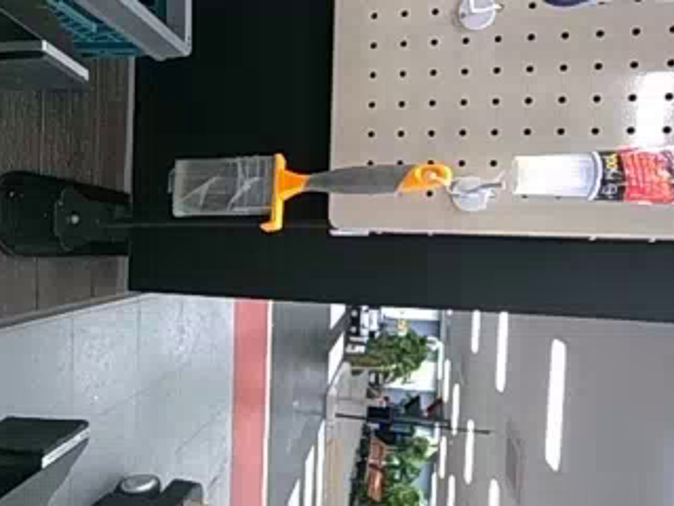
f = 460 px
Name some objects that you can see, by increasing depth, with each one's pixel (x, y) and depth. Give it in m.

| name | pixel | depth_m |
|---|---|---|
| blue plastic basket | [91, 36] | 0.376 |
| white plastic hook | [472, 195] | 0.408 |
| green potted plant | [399, 357] | 5.625 |

